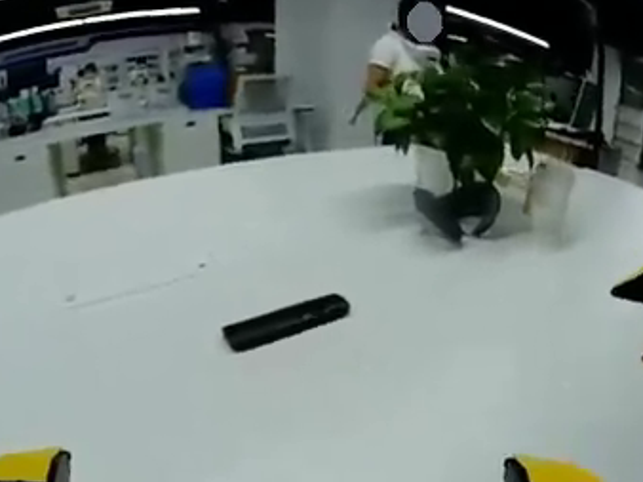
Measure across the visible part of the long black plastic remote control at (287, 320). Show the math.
True size ≈ 14.6 cm
Endpoints: (227, 341), (347, 301)
Apparent size = sqrt((347 - 227)^2 + (341 - 301)^2) = 126 px
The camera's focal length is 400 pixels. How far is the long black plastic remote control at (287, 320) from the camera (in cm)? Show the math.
Distance = focal length * true size / apparent size = 400 * 14.6 / 126 = 46.3 cm
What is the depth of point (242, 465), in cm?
28.2
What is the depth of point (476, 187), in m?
0.667
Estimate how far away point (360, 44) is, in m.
2.475
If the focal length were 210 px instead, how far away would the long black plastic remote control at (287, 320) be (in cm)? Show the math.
Distance = focal length * true size / apparent size = 210 * 14.6 / 126 = 24.3 cm
